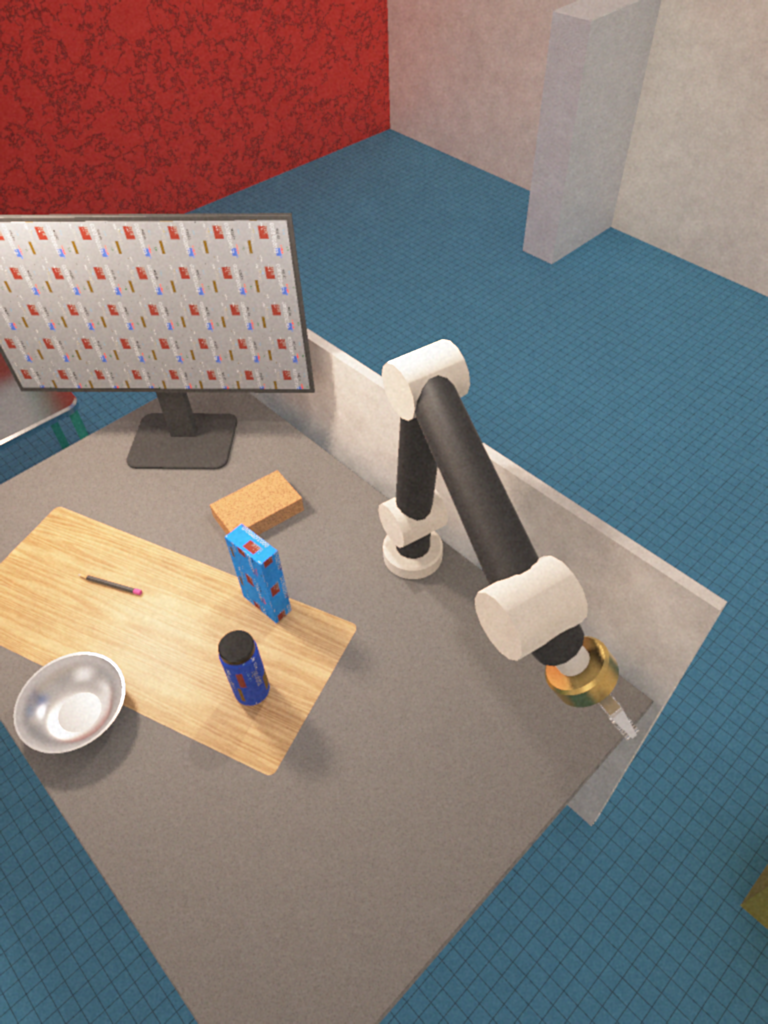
In the actual world, the bowl near x=69, y=703 is how far from the box near x=258, y=505? -> That's roughly 0.49m.
In the actual world, point x=249, y=488 is how far from the pencil near x=112, y=584? -> That's roughly 0.32m.
In the actual world, point x=229, y=670 is how far from point x=276, y=527? -> That's roughly 0.40m.
In the actual world, point x=644, y=251 is how far from point x=686, y=313? -> That's roughly 0.49m.
In the actual world, point x=48, y=17 is how far from point x=751, y=1003? -> That's roughly 3.86m.
By what amount is point x=48, y=17 deeper than the pencil near x=112, y=584? -> About 1.51m further away.
Camera-to-box near x=258, y=505 range? -> 1.44m.
closer one? the bowl near x=69, y=703 / point x=686, y=313 -> It's the bowl near x=69, y=703.
